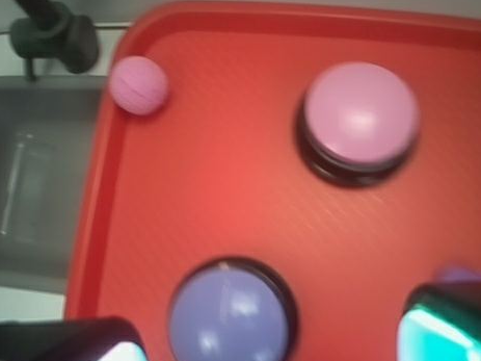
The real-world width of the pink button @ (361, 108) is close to 0.073 metres.
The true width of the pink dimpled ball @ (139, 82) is 0.041 metres.
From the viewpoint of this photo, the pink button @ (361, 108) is 0.218 metres away.
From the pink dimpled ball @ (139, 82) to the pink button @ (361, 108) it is 0.151 metres.
